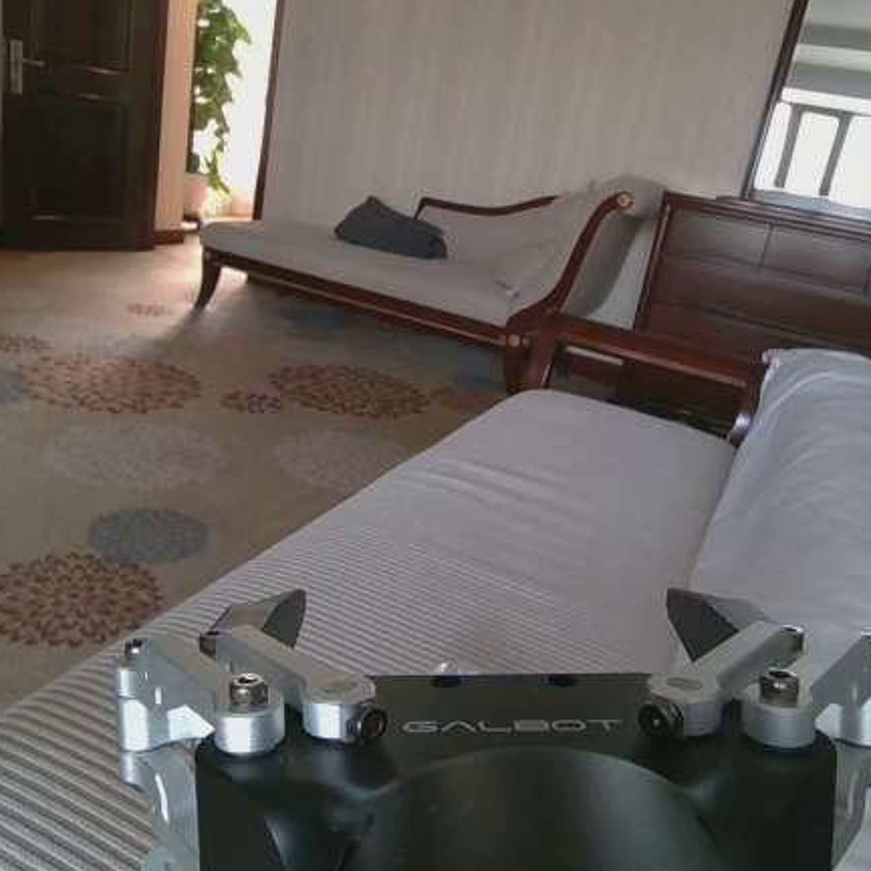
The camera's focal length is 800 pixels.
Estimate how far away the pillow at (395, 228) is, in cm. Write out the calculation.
Real size ≈ 43.4 cm
Edges: (347, 216), (444, 240)
Size in the image = √((444 - 347)² + (240 - 216)²) = 100 px
Depth = focal length × real size / size in the image = 800 × 43.4 / 100 = 347.2 cm
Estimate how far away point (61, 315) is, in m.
2.898
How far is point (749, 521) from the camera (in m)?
0.852
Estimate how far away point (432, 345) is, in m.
3.502
